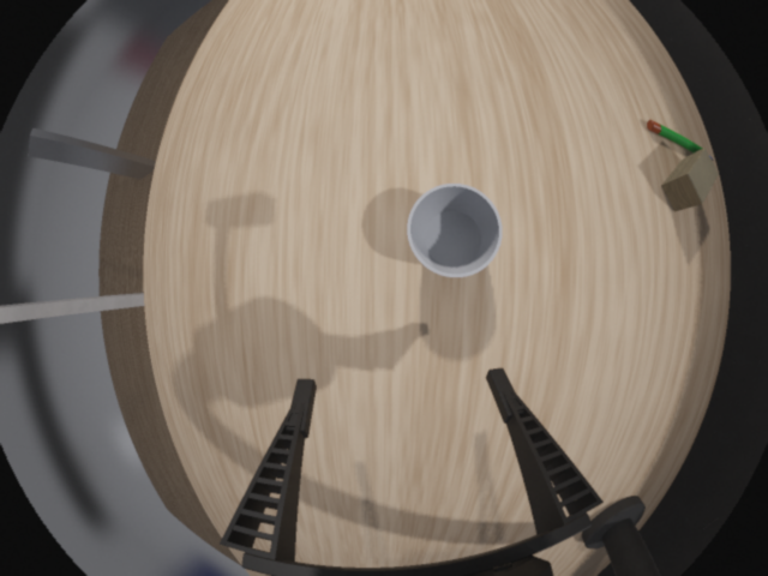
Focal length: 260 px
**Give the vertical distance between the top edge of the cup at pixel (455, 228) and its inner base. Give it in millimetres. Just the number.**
36

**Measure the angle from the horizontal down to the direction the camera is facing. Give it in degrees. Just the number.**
76

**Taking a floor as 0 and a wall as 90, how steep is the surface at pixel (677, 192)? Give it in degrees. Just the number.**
90

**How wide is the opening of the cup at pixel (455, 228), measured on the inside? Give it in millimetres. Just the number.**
48

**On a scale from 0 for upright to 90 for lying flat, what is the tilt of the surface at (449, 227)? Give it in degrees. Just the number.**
90

